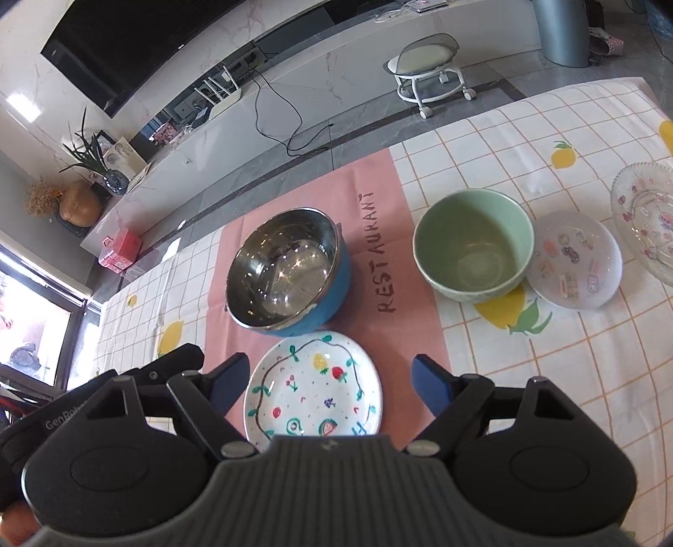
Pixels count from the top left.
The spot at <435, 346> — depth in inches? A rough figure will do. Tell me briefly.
The spot at <435, 346> sits about 10 inches away.
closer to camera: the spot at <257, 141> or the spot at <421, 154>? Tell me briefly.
That's the spot at <421, 154>.
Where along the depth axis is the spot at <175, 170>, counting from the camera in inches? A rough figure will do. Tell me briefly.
57 inches from the camera.
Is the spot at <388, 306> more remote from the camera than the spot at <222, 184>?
No
